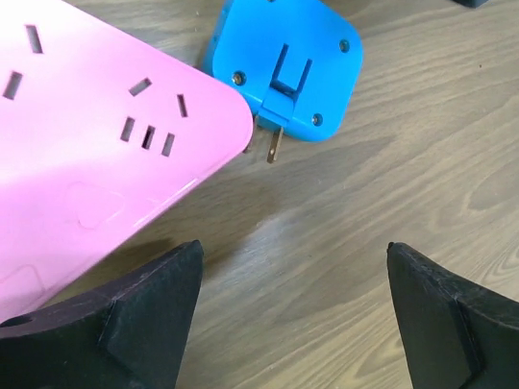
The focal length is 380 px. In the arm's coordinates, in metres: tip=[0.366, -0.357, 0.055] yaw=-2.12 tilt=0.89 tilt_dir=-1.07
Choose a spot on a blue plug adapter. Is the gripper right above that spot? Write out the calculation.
Blue plug adapter: pixel (288, 53)
Going straight down, the gripper lands at: (256, 232)
Gap right in the image ≈ 0.008 m
Gap up in the image ≈ 0.079 m
Image right, in the arm's axes = (cos(yaw), sin(yaw)) = (cos(-2.12), sin(-2.12)) = (-0.522, -0.853)
Image up, in the arm's axes = (-sin(yaw), cos(yaw)) = (0.853, -0.522)
Move = gap right × image right + gap up × image up = 0.008 × (-0.522, -0.853) + 0.079 × (0.853, -0.522) = (0.063, -0.048) m
Goal = tip + move = (0.366, -0.357) + (0.063, -0.048) = (0.429, -0.405) m
Length of the move = √(0.063² + (-0.048)²) = 0.079 m
Lined up (within 0.02 m)? 0.079 ≥ 0.02, so no
